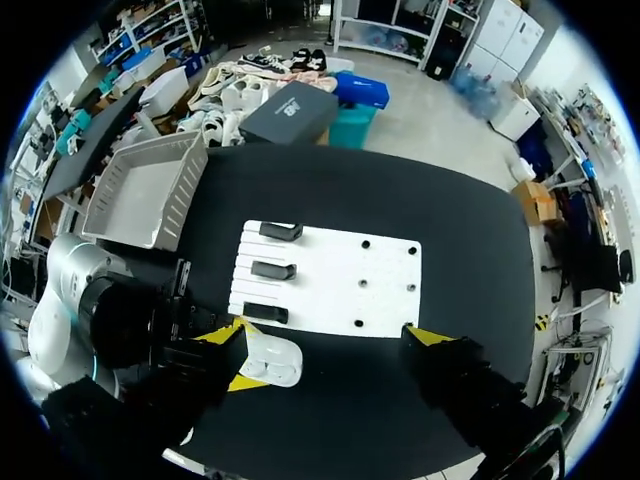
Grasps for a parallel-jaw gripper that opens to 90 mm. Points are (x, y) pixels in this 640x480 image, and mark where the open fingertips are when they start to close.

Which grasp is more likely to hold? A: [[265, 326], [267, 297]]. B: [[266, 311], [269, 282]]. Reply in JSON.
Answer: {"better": "A", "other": "finger_hits_object"}

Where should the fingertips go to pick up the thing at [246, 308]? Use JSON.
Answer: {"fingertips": [[266, 326], [269, 297]]}

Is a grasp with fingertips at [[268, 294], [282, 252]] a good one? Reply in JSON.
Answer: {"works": true}

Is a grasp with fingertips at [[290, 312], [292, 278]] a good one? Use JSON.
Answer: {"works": false, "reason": "finger_hits_object"}

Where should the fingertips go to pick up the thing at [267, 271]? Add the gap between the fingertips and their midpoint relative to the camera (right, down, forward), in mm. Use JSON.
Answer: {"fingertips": [[273, 286], [278, 258]], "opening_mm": 42, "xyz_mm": [-72, 32, 306]}

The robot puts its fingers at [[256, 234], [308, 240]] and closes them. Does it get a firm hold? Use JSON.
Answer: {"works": true}

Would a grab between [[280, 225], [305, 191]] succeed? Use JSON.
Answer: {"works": false, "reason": "finger_hits_object"}

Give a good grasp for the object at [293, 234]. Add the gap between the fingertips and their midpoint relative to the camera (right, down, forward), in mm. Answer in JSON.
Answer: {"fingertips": [[280, 247], [284, 222]], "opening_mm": 42, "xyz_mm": [-65, -25, 322]}

